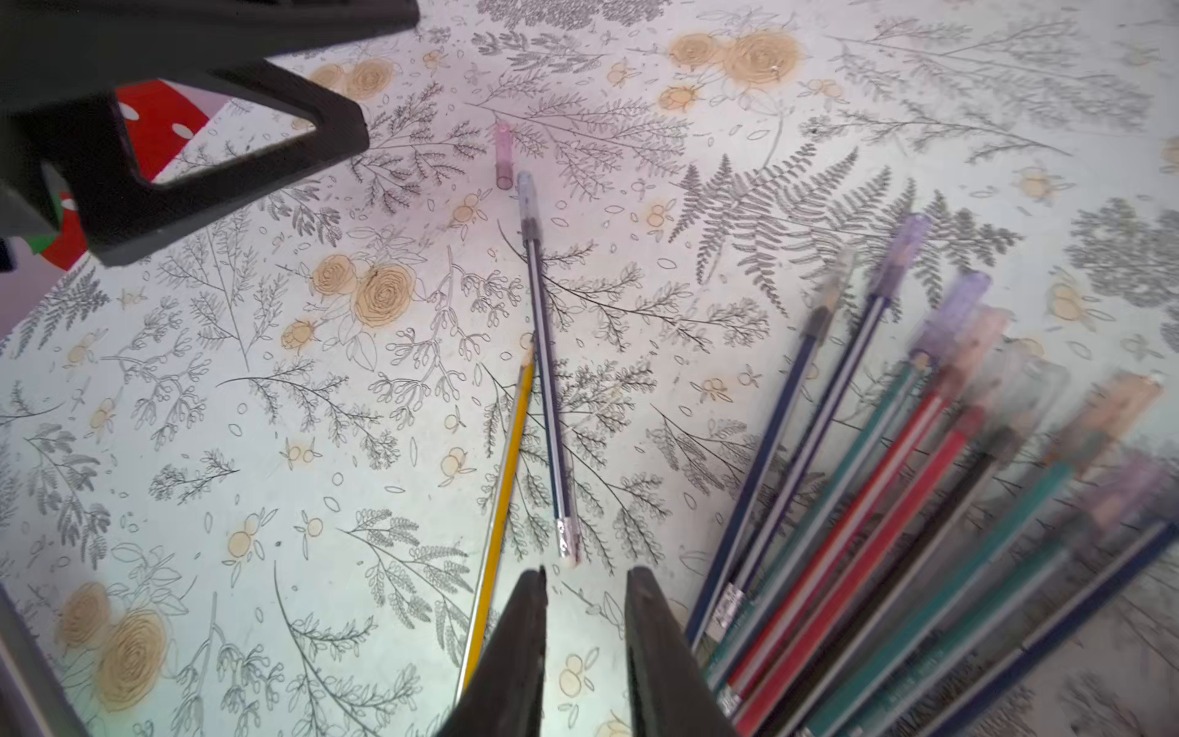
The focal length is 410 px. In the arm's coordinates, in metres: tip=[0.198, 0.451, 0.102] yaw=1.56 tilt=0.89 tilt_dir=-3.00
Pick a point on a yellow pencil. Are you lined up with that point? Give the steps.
Yellow pencil: at (497, 523)
Going straight down, the gripper lands at: (621, 581)
Error right in the picture ~ -0.056 m
Error up in the picture ~ 0.020 m
Picture right, in the arm's axes = (cos(yaw), sin(yaw)) = (cos(1.56), sin(1.56)) = (0.011, 1.000)
Picture up, in the arm's axes = (-sin(yaw), cos(yaw)) = (-1.000, 0.011)
Move = error right * picture right + error up * picture up = -0.056 * (0.011, 1.000) + 0.020 * (-1.000, 0.011) = (-0.021, -0.056) m
Goal = tip + move = (0.198, 0.451) + (-0.021, -0.056) = (0.177, 0.395) m
Length of the move = sqrt((-0.021)**2 + (-0.056)**2) = 0.060 m
Lined up (within 0.02 m)? 0.060 >= 0.02, so no
